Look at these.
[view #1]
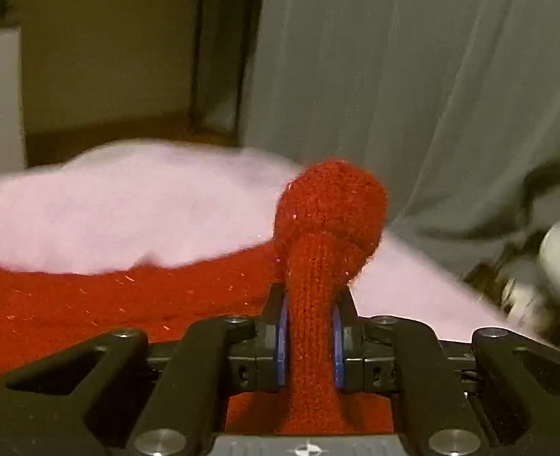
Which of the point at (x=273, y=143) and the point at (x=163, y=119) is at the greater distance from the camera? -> the point at (x=163, y=119)
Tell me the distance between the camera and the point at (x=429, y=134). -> about 1050 mm
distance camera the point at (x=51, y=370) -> about 77 mm
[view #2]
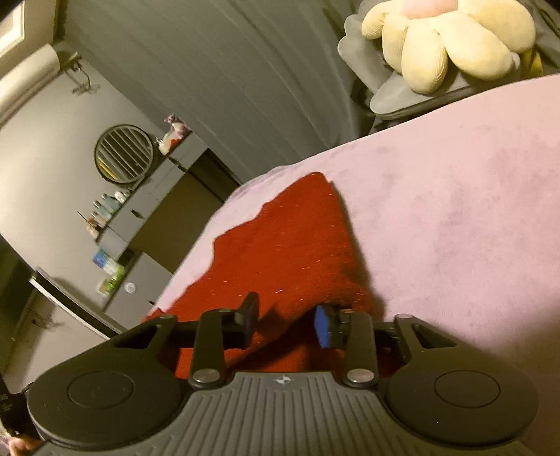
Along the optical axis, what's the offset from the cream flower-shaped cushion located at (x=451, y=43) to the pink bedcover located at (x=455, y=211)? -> about -170 mm
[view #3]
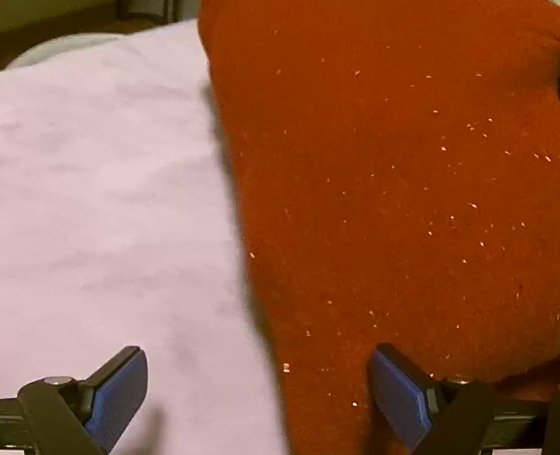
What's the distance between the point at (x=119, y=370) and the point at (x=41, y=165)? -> about 228 mm
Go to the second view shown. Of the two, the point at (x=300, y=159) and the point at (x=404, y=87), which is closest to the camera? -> the point at (x=404, y=87)
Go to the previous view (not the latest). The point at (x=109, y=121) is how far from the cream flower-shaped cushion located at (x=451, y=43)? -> about 1939 mm
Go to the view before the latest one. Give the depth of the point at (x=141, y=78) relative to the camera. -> about 1199 mm
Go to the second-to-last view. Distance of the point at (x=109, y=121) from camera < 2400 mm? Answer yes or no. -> yes
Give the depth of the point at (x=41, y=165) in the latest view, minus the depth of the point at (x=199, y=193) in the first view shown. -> -140 mm
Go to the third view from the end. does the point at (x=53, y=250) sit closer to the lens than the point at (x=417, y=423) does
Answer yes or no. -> no
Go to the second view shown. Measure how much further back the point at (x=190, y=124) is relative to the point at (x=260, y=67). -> about 507 mm
